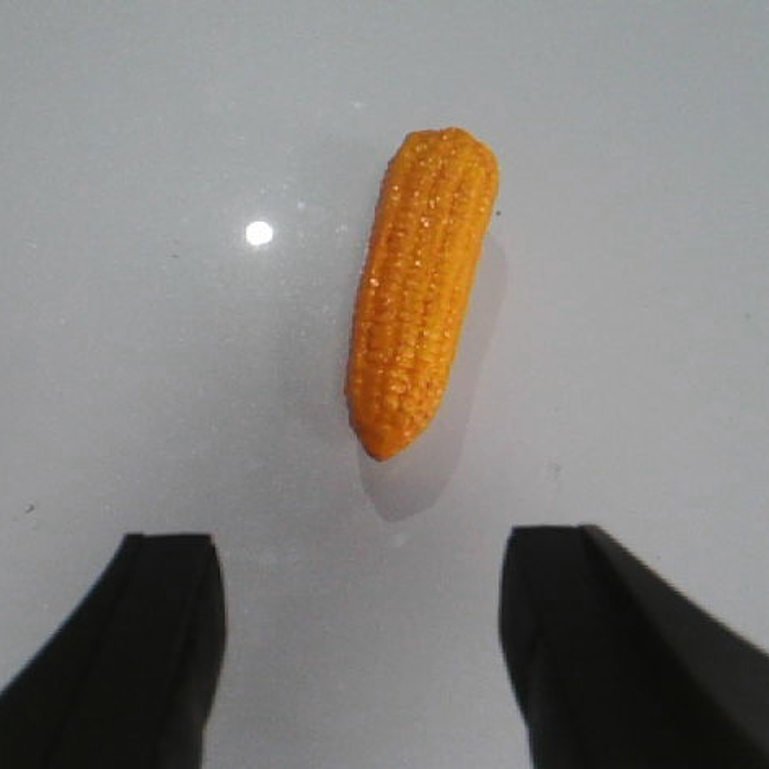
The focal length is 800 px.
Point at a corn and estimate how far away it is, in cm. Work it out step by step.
Position in the image: (434, 210)
Endpoints: (373, 455), (454, 129)
Span in the image = sqrt((454 - 373)^2 + (455 - 129)^2) = 336 px
Actual span: about 13.3 cm
Depth = focal length * actual span / span in the image = 800 * 13.3 / 336 = 31.7 cm
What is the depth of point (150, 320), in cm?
33.5
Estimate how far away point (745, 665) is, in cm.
7.5
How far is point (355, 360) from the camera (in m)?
0.294
